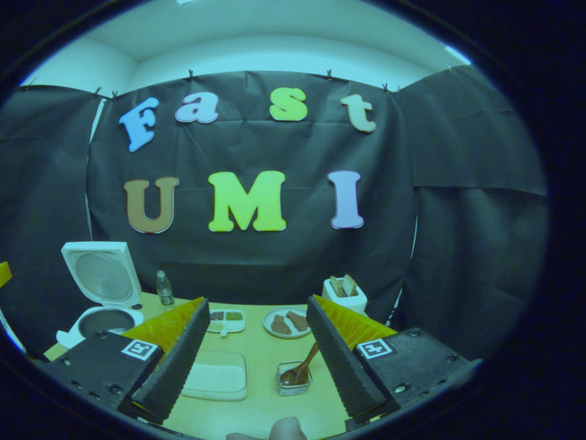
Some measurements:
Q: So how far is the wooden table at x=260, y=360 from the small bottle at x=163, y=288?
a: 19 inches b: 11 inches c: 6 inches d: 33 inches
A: a
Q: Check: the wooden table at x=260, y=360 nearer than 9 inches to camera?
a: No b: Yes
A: a
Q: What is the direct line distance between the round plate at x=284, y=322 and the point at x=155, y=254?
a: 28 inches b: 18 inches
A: a
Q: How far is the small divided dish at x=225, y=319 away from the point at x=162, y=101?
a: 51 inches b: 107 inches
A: a
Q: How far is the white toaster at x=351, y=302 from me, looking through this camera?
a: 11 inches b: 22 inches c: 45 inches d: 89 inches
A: b
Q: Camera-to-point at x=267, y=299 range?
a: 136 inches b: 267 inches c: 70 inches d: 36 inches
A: d
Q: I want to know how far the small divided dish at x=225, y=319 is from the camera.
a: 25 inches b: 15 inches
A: a
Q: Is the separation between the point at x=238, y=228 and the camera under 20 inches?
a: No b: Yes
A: a
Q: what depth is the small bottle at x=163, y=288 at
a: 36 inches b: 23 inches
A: b
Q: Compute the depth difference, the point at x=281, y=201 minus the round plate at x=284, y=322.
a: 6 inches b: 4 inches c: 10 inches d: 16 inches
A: c
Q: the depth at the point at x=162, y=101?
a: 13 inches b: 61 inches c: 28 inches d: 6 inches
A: c
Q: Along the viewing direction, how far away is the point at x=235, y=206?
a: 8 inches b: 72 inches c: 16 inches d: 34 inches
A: d
